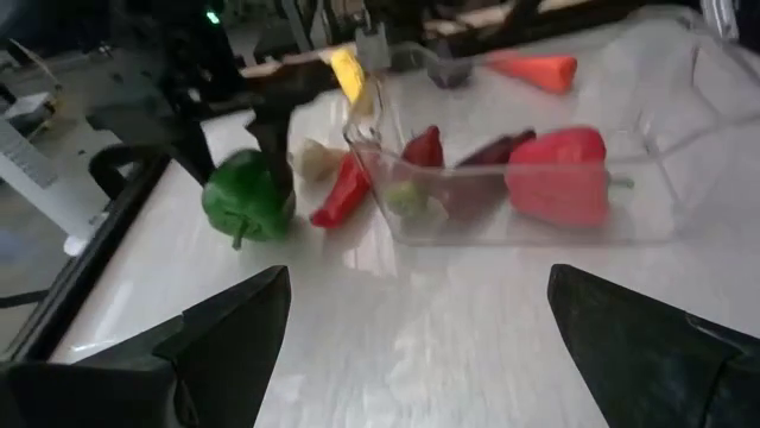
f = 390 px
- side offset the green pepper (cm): left by 12.2
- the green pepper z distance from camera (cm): 31.2
